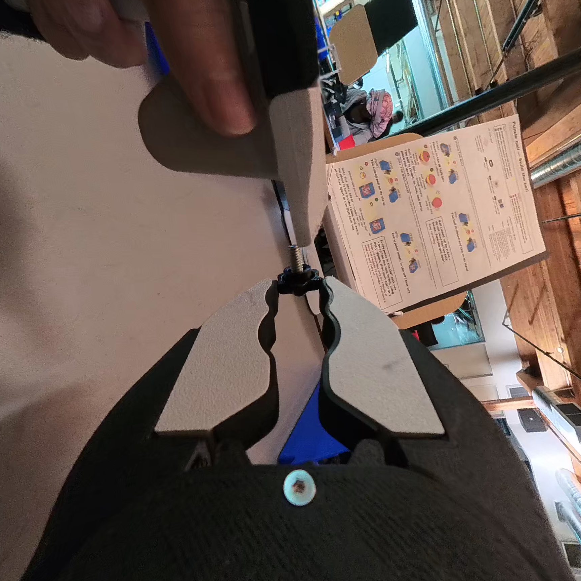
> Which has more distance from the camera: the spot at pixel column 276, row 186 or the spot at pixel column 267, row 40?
spot at pixel column 276, row 186
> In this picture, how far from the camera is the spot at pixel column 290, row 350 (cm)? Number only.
41.6
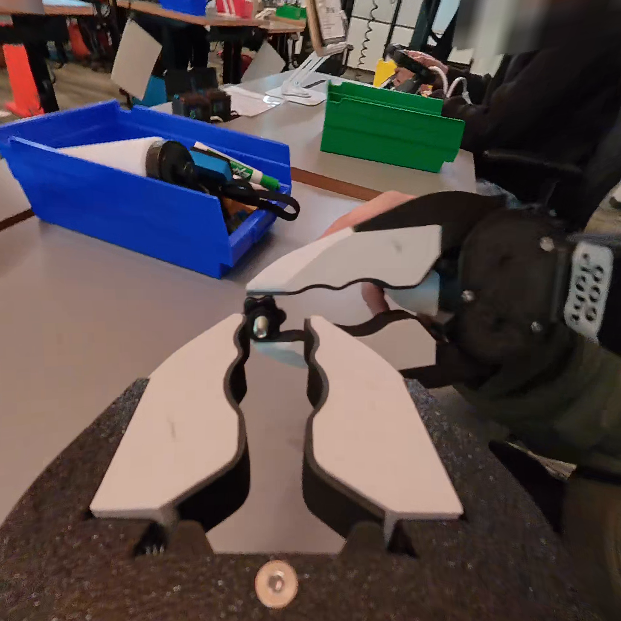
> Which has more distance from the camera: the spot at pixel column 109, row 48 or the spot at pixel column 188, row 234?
spot at pixel column 109, row 48
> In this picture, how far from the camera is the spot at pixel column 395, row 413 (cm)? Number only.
8.3
